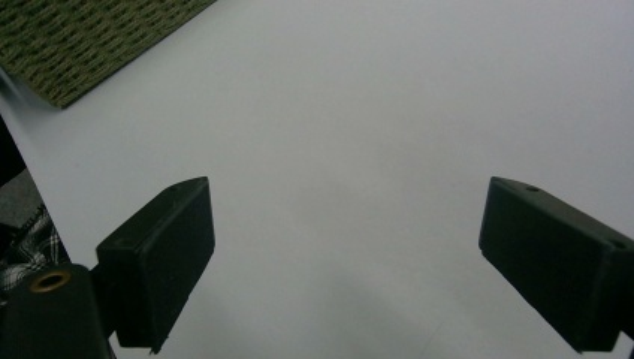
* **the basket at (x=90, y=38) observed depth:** 338 mm
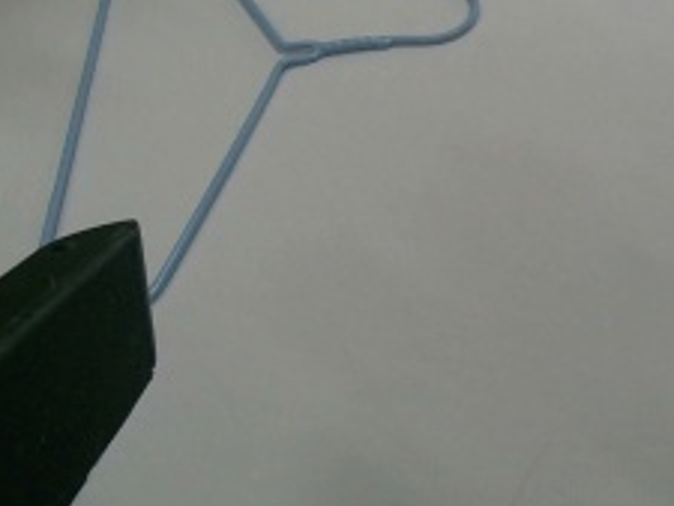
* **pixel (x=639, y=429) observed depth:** 198 mm
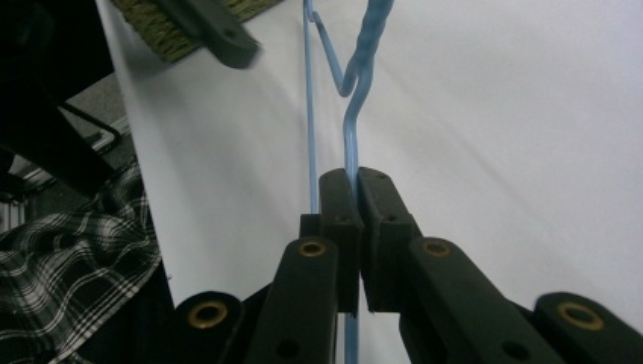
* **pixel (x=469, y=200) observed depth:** 207 mm
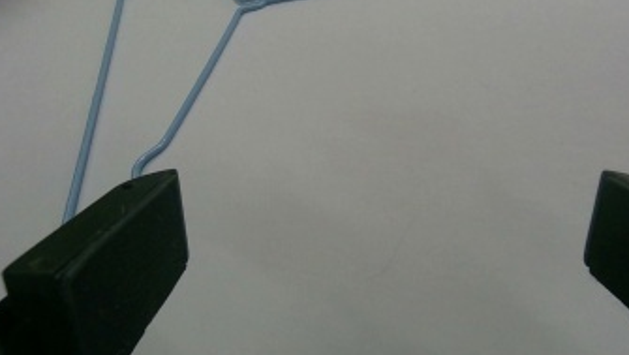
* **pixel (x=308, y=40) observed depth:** 282 mm
